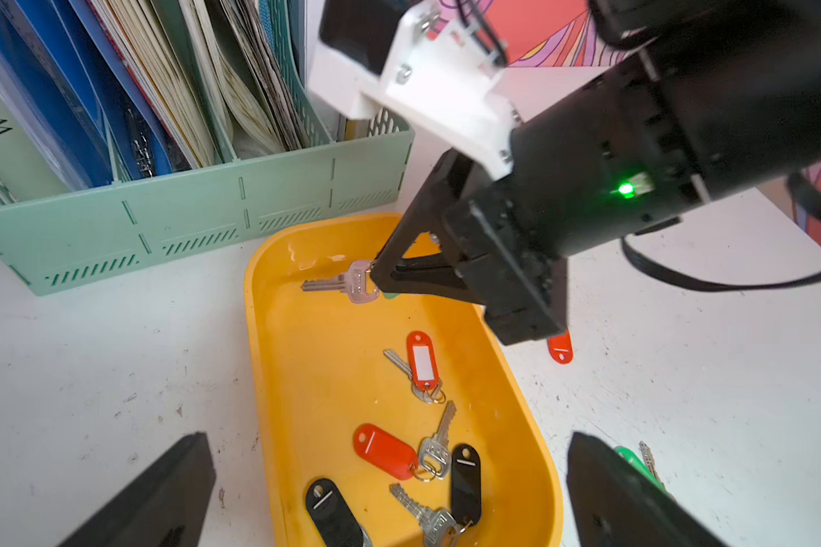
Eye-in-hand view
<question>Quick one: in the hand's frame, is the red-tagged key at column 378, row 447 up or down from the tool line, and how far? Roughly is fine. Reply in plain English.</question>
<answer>For the arm to point straight at the red-tagged key at column 378, row 447, its up/down shift in the gripper's frame is 16 centimetres down.</answer>
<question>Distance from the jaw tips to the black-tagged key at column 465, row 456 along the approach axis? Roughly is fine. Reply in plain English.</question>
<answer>About 12 centimetres.</answer>
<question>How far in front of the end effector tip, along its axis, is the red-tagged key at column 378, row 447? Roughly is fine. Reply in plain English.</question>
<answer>12 centimetres forward.</answer>
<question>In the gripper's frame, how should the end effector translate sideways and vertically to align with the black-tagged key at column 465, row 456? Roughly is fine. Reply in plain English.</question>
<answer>The gripper should go 6 centimetres right and 17 centimetres down.</answer>
